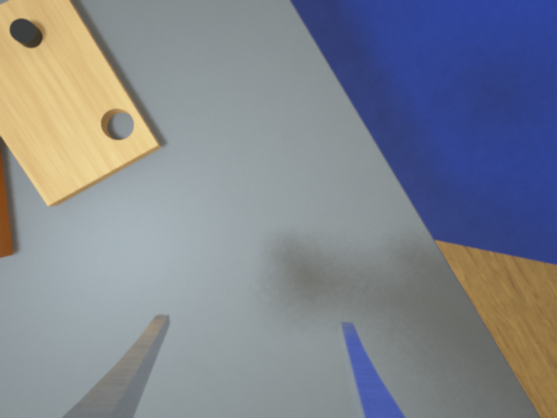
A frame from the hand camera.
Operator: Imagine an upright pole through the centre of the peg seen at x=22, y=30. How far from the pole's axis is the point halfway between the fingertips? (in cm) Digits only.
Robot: 21.5
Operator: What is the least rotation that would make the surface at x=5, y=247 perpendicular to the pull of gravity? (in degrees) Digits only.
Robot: 90
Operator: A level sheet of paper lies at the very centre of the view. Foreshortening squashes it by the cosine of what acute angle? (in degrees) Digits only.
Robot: 8
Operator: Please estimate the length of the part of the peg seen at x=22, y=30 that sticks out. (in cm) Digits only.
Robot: 0.7
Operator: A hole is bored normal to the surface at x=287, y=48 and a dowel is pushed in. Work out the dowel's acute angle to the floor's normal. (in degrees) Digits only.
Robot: 0
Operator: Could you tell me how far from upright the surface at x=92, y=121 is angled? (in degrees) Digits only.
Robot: 90
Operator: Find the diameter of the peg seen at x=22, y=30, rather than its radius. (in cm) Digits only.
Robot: 1.6
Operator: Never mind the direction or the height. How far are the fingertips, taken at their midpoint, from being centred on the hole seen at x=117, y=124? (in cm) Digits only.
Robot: 13.6
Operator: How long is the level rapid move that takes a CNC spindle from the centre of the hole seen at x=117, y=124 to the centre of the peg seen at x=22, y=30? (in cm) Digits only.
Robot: 7.9
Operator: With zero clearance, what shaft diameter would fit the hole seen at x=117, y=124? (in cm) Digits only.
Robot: 2.2
